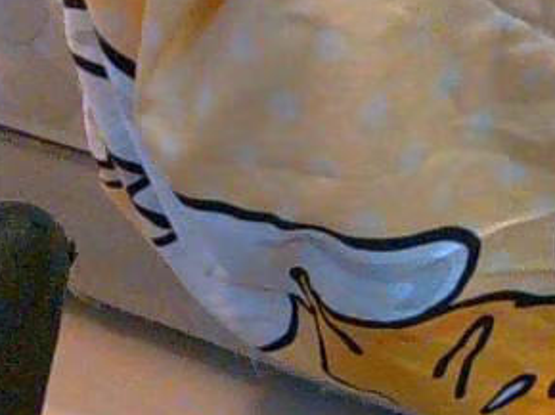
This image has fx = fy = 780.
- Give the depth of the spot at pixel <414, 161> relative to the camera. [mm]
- Roughly 272 millimetres from the viewpoint.
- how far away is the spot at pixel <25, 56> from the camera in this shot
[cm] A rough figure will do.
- The spot at pixel <25, 56> sits about 44 centimetres away.
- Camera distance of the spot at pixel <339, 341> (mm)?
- Maybe 353 millimetres.
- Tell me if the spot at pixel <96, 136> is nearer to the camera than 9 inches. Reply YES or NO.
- NO.
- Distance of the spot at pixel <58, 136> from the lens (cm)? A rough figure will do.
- 49 centimetres.
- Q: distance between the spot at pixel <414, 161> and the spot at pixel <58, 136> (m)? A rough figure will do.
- 0.29 metres or so.
